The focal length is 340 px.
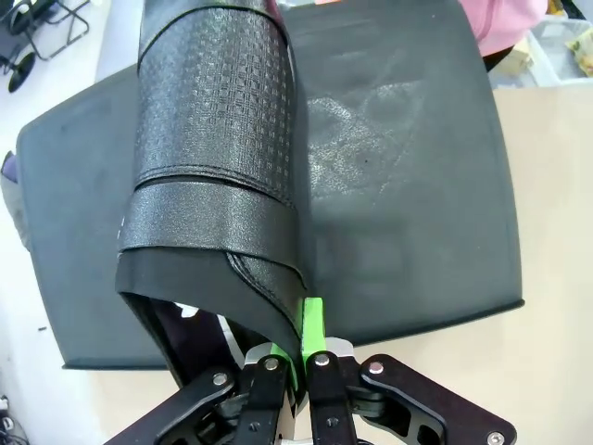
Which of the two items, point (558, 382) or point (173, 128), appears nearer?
point (173, 128)

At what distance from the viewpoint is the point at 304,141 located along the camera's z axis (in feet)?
0.737

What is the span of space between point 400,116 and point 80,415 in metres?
1.912

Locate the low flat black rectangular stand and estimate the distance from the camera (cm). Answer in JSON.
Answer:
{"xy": [408, 184], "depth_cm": 22.0}

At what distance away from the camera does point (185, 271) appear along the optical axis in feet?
0.309

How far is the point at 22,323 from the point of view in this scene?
140.5cm

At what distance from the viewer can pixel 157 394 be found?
31.4 cm

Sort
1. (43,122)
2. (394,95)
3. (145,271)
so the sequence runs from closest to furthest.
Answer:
(145,271), (394,95), (43,122)

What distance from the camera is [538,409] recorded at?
0.247 metres

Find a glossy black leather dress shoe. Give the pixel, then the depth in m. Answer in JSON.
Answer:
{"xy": [212, 139], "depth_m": 0.103}

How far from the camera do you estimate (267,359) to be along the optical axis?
105mm

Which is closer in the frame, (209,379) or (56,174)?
(209,379)

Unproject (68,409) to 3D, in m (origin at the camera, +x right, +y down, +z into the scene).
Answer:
(-1.221, 0.958, 1.293)

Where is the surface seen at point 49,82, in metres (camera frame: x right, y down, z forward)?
(-1.668, -0.978, 1.655)

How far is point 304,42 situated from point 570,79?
1.658 m

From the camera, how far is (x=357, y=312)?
0.232 m

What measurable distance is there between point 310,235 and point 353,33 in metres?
0.149

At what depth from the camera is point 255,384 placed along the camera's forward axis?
0.094m

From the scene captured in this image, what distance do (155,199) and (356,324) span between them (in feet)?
0.582
